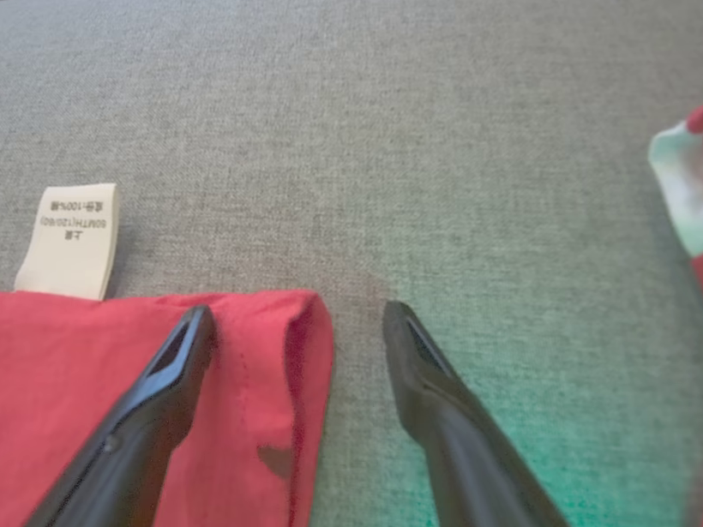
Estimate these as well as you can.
Which has the larger depth value, the white care label at 71,241 or pixel 483,92?
Pixel 483,92 is further away.
What's the distance to pixel 279,198 from the camera position in inches? No need to be exact.
Around 5 in.
i need the depth for the red hem at 5,301
In inches, please. No need to be exact.
I'd say 4 in.
How far does the camera sit from pixel 81,299 in inches? No need to be exact.
It's about 4 in away.
What's the camera's distance to pixel 628,170 in inches? No need to be exact.
Close to 5 in.
From the camera, how far is pixel 413,188 in inches? No need to be exact.
Pixel 413,188 sits about 5 in away.
What's the length of the vector from the white care label at 71,241 to the red hem at 5,301 in inches? No need to be exact.
It comes to 1 in.
camera to pixel 165,241 distance pls
In inches, please. No need to be exact.
I'd estimate 4 in.
